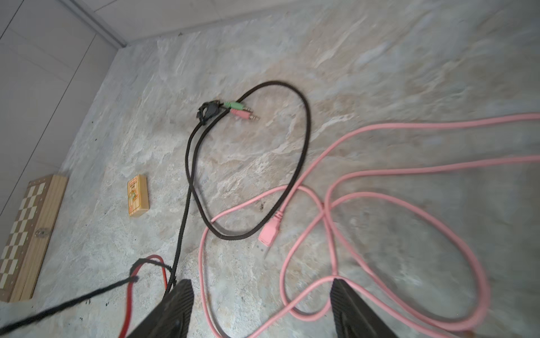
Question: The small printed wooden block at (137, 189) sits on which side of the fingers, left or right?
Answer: Left

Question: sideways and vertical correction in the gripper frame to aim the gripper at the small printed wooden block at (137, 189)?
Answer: 19.1 centimetres left, 5.8 centimetres down

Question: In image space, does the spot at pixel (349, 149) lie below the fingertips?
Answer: No

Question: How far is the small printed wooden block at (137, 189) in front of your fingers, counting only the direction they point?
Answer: Around 20.5 centimetres

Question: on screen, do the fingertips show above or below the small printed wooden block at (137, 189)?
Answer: Below

